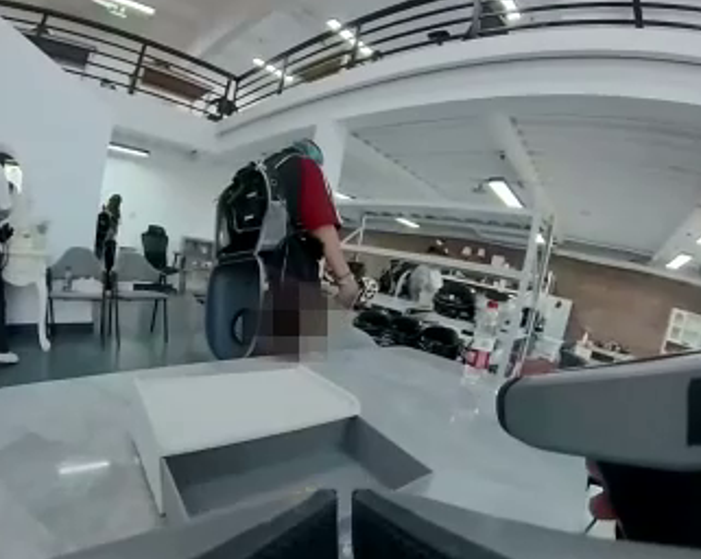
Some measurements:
Find the real distance, not the image one, between the spot at pixel 420,66 and the spot at pixel 88,234. Use m. Leave out the unit. Answer: 3.12
the depth at the spot at pixel 188,219? Use m. Leave out the unit. Answer: 5.47
hey which is further back, the spot at pixel 557,319 or the spot at pixel 553,92 Answer: spot at pixel 557,319
How far off is the spot at pixel 420,66 from whoever took this picture? Use m. Leave out the unit. Answer: 2.42
The spot at pixel 354,114 and the spot at pixel 132,57: which is further from the camera? Answer: spot at pixel 132,57
What distance separates the spot at pixel 88,234 from the camera? Use m. Leave out the unit. Answer: 2.51
